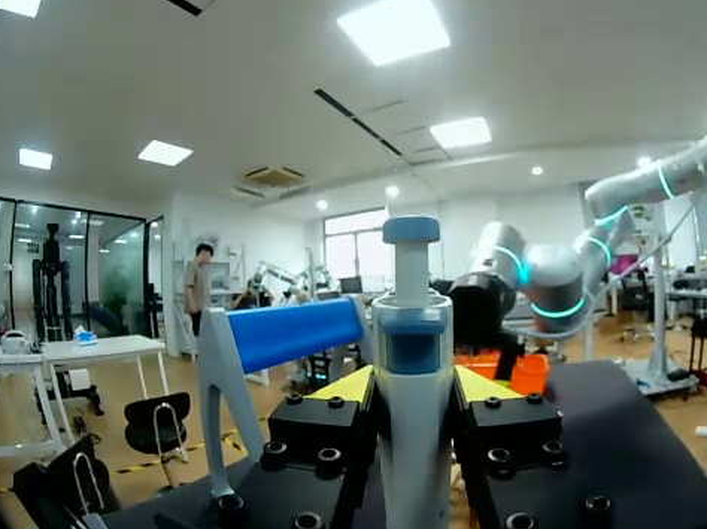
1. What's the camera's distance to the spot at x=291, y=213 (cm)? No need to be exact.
605
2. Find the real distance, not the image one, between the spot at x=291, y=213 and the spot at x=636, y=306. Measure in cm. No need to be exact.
614
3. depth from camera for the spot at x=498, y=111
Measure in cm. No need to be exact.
266
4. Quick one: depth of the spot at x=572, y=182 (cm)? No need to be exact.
443
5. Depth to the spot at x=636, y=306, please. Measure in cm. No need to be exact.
314
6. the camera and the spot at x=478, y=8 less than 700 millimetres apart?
No.
